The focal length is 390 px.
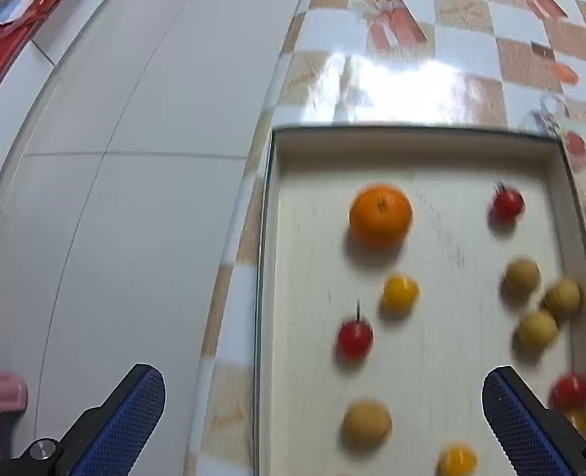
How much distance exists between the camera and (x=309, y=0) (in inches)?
13.62

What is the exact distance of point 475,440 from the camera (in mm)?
194

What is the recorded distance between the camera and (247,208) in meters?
0.27

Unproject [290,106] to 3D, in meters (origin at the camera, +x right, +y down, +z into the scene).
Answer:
(-0.003, -0.105, 0.297)

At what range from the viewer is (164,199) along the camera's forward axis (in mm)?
964

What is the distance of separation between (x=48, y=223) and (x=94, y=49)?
75.0 centimetres

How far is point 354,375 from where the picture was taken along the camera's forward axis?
220 mm

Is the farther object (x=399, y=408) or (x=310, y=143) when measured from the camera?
(x=310, y=143)

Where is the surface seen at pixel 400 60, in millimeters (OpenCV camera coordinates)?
(92, -157, 305)

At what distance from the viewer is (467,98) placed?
0.28 m

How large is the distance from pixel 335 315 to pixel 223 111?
92.3 centimetres

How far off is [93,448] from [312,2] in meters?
0.40

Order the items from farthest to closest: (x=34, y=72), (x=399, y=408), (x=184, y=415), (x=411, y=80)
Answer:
1. (x=34, y=72)
2. (x=184, y=415)
3. (x=411, y=80)
4. (x=399, y=408)

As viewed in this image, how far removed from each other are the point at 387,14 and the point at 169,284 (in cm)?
75.2

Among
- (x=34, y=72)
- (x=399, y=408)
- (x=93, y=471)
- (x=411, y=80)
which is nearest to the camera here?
(x=93, y=471)

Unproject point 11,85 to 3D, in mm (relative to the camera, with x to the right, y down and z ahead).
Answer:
(-994, -543, 1006)

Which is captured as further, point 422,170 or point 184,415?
point 184,415

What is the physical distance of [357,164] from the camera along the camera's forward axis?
0.27m

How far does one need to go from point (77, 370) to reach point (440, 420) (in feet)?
3.10

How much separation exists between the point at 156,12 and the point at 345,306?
152.5 cm

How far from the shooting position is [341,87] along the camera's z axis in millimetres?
299

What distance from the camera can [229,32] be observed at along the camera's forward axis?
1.16m
